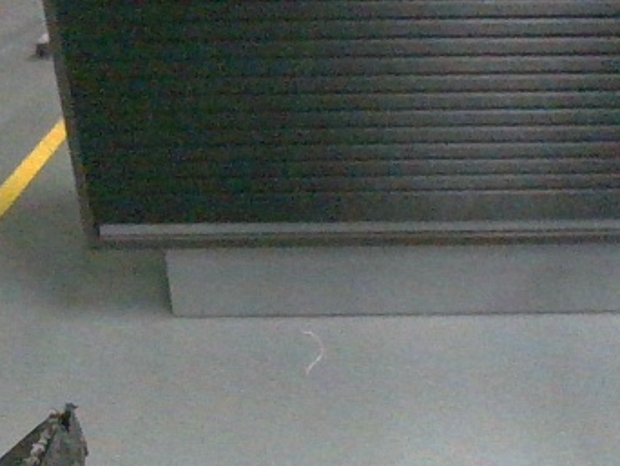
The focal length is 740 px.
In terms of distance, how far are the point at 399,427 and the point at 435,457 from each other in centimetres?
6.7

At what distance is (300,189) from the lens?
94.3cm

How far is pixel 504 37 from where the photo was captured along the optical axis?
870 mm

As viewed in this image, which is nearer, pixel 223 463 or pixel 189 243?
pixel 223 463

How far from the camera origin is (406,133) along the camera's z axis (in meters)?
0.927

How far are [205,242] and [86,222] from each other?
0.554ft

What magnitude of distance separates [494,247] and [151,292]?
1.847 feet

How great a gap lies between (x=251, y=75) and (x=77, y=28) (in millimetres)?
210

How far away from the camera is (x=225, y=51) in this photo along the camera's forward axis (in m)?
0.873

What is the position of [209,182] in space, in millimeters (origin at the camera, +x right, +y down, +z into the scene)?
(-139, -70, 1022)

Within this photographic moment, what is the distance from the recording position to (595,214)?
95.9cm

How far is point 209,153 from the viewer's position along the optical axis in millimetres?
1002

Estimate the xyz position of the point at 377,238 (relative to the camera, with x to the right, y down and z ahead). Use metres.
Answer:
(0.094, 0.008, 1.015)

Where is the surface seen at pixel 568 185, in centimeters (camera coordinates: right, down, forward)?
(33.1, -6.0, 94.2)

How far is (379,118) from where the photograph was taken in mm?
914

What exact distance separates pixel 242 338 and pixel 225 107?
358 millimetres

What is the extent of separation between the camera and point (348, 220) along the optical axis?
38.07 inches

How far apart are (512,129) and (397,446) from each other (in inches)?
16.41

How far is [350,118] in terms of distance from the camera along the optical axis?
35.79 inches
